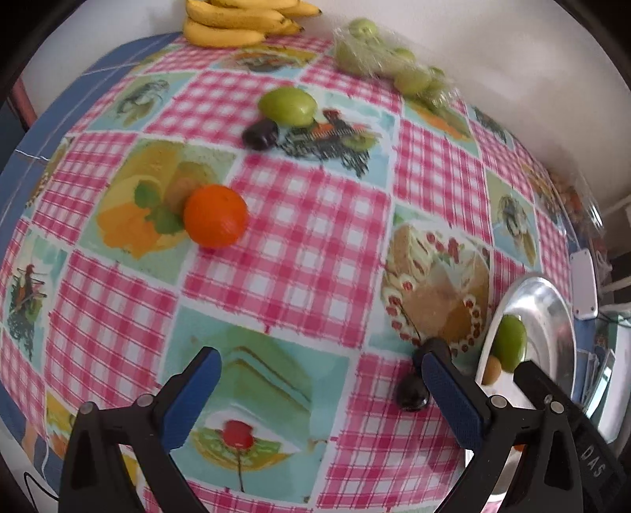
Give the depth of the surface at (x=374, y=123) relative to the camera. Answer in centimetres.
Approx. 21.1 cm.
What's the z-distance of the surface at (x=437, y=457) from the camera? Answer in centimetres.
Approx. 14.1 cm.
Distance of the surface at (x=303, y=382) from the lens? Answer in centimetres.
Approx. 14.1 cm.
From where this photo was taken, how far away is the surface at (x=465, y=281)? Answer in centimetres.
Approx. 18.4 cm.
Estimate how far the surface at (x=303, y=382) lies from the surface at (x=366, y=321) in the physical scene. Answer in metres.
Approx. 0.058 m.
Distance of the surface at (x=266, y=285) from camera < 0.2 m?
Yes.
